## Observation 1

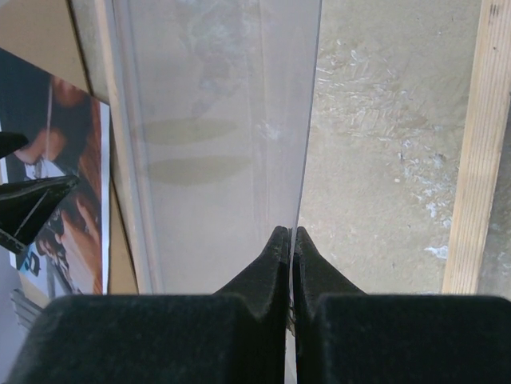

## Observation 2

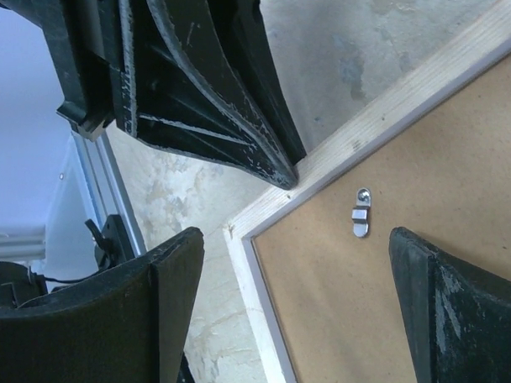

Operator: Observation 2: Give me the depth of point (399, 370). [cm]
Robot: 14.9 centimetres
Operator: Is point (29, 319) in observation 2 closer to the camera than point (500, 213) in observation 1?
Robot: Yes
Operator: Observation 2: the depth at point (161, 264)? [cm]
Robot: 10.7 centimetres
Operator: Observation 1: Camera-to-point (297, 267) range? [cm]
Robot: 9.7 centimetres
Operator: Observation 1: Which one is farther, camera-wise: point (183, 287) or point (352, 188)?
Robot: Point (183, 287)
